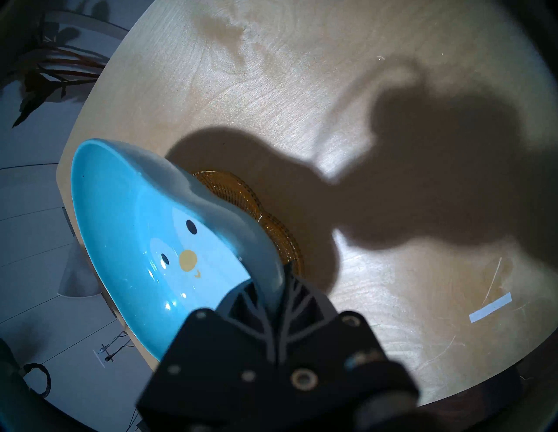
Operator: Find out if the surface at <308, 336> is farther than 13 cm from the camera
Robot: No.
